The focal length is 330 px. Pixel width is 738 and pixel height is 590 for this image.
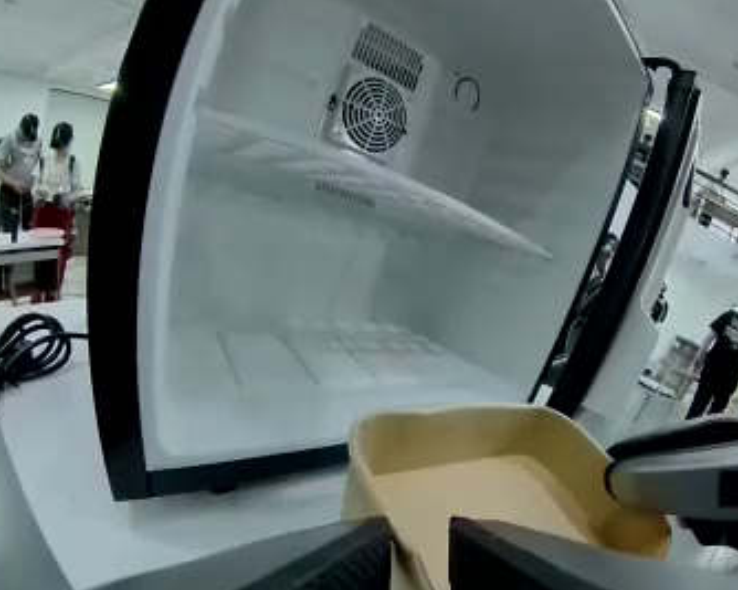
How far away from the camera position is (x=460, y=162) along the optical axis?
0.45 meters

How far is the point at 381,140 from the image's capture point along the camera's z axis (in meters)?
0.38

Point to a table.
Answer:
(14,250)

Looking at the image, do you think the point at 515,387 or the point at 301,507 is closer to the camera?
the point at 301,507

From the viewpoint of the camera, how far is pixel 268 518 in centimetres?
19.2

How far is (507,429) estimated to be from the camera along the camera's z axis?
166 millimetres

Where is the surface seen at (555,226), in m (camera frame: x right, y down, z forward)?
(0.212, -0.086, 0.351)

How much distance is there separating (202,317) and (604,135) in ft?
1.55

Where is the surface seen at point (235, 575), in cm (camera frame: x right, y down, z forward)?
(-3.2, 5.9, 5.6)

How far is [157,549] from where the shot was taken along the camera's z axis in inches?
5.79

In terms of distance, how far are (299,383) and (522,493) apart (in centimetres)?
18.5

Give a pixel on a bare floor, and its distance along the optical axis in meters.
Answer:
(343, 361), 0.324 meters

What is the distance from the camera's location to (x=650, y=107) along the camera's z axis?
0.28 metres

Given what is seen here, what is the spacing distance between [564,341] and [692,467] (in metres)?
0.26

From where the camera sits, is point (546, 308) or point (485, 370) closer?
point (546, 308)

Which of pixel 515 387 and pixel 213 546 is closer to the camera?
pixel 213 546

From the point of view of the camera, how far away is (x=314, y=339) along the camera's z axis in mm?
359

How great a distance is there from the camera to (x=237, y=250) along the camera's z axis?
0.34 meters

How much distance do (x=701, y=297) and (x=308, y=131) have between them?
6.23m
